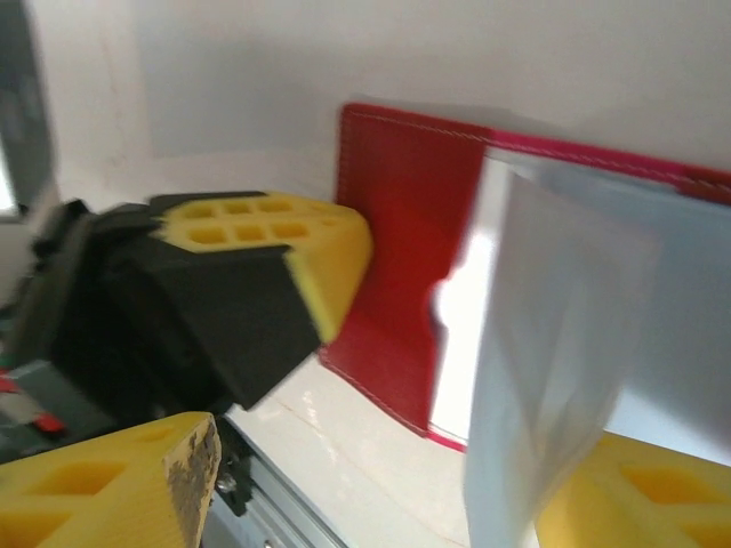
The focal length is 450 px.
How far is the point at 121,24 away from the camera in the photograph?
0.837 ft

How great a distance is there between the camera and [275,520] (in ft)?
0.967

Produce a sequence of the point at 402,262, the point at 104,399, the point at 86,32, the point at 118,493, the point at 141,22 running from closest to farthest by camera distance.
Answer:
the point at 118,493 → the point at 104,399 → the point at 402,262 → the point at 141,22 → the point at 86,32

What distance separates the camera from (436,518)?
179 mm

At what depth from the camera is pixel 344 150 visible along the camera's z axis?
0.514 feet

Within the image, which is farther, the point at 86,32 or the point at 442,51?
the point at 86,32

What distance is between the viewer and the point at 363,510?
21.6 centimetres

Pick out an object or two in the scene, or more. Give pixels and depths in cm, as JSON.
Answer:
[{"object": "holder", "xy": [400, 228], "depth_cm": 14.7}, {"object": "pale card", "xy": [548, 365], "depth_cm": 11.5}]

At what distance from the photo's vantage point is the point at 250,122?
192 mm

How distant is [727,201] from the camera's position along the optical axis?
3.43 inches

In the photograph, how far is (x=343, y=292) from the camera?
0.140 metres

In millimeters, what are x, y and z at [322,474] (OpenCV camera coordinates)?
(-21, 105, 234)

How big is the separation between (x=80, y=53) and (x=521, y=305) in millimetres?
349

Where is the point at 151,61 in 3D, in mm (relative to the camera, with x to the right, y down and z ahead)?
(-115, -116, 241)

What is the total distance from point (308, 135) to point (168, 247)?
0.074 meters

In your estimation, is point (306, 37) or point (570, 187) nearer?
point (570, 187)

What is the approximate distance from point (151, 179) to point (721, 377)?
11.63 inches

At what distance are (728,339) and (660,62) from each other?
59 millimetres
